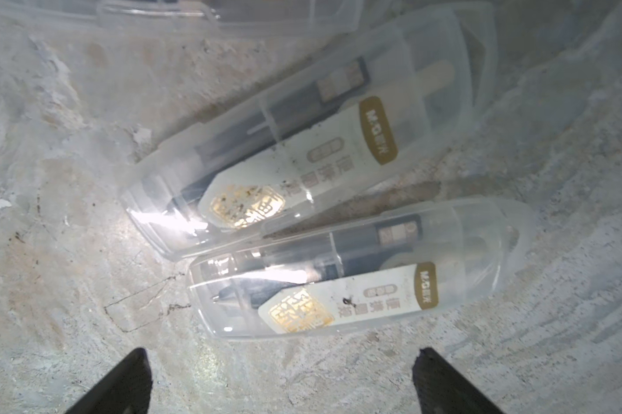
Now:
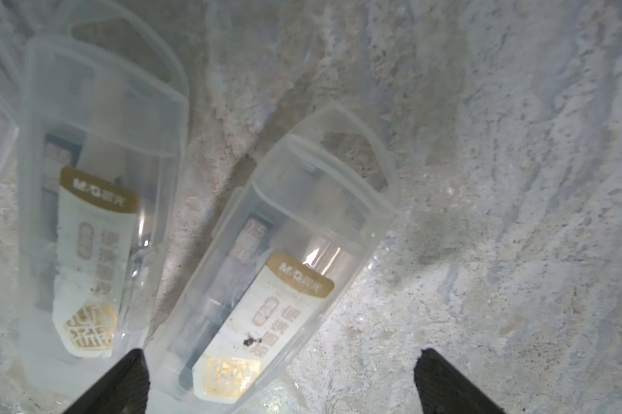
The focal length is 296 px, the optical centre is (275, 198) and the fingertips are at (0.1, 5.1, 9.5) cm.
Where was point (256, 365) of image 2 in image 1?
[330, 319]
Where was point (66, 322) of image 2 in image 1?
[230, 185]
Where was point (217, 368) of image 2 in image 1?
[301, 302]
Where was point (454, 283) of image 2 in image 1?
[458, 349]
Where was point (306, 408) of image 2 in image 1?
[283, 367]
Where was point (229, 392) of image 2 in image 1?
[287, 325]
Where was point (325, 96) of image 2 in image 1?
[512, 193]
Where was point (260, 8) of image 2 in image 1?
[536, 118]
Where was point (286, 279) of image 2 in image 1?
[417, 281]
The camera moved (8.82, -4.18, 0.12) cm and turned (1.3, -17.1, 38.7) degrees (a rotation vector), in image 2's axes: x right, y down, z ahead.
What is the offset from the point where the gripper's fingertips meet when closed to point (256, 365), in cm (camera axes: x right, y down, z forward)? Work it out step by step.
Match in image 1: (330, 319)
Lens distortion: small
Corrected for the turn = (330, 319) rotated by (-1.3, 17.1, -38.7) degrees = (505, 242)
Shift in x = 505 - 256 = 249 px
Pixels from centre = 505 - 275 = 230 px
Depth = (focal length · move right - pixels from centre · move ahead) / shift = (296 · 8.82 - 230 · 0.12) / 249 = (2610.72 - 27.6) / 249 = 2583.12 / 249 = 10.4 cm
Right of the camera ≈ -0.7 cm
Down from the camera ≈ 5.5 cm
Offset = (right, down, depth) - fingertips = (-0.7, 5.5, 10.4) - (0.1, 5.1, 9.5) = (-0.8, 0.4, 0.9) cm
Between the fingers? maybe
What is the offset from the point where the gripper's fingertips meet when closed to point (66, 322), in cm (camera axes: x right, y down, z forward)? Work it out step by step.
Match in image 1: (230, 185)
Lens distortion: small
Corrected for the turn = (230, 185) rotated by (-1.3, 17.1, -38.7) degrees = (316, 193)
Shift in x = 316 - 66 = 250 px
Pixels from centre = 316 - 275 = 41 px
Depth = (focal length · move right - pixels from centre · move ahead) / shift = (296 · 8.82 - 41 · 0.12) / 250 = (2610.72 - 4.92) / 250 = 2605.8 / 250 = 10.4 cm
Right of the camera ≈ -7.4 cm
Down from the camera ≈ 4.1 cm
Offset = (right, down, depth) - fingertips = (-7.4, 4.1, 10.4) - (0.1, 5.1, 9.5) = (-7.5, -1.0, 0.9) cm
Between the fingers? no
